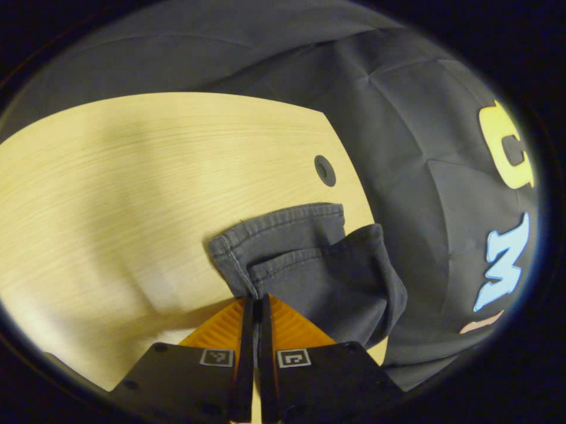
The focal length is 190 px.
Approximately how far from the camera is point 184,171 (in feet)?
0.520

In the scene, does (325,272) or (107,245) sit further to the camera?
(325,272)

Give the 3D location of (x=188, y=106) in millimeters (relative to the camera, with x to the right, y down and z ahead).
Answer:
(-110, -150, 177)

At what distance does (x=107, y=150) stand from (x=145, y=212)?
0.081 m

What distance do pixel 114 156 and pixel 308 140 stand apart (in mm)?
314

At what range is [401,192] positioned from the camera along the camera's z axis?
0.542 metres

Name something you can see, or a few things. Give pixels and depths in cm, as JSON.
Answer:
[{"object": "table", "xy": [116, 176], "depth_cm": 10.8}]

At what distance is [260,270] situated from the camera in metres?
0.165

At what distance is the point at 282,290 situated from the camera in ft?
0.572

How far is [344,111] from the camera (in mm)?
602

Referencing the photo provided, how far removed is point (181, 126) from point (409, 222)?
67.0 centimetres

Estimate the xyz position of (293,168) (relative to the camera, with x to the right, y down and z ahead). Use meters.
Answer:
(0.017, -0.073, 0.275)

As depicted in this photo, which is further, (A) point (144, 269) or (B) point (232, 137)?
(B) point (232, 137)

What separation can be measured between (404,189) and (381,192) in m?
0.083

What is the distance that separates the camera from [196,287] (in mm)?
132

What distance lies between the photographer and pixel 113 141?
109 mm

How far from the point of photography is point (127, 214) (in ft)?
0.359

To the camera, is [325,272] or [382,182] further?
[382,182]
